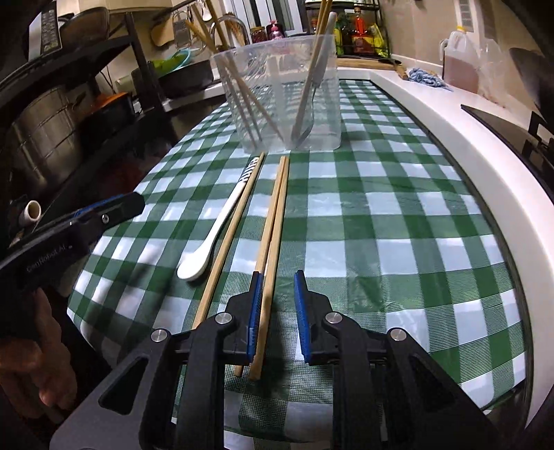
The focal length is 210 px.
(1) From the camera, how far is point x=133, y=295? (in cm) Round it. Spell it out.
Solution: Sixteen centimetres
(2) Can you measure point x=108, y=204 to point x=357, y=338? (in cm) Round it. Spell it out.
Solution: Sixteen centimetres
(3) In terms of depth, which comes first from the camera: point x=200, y=303 or point x=248, y=193?
Solution: Point x=200, y=303
(4) I want to know how far point x=319, y=335 is from the camera. (in cm) Round it. Spell it out.
Solution: Seven centimetres
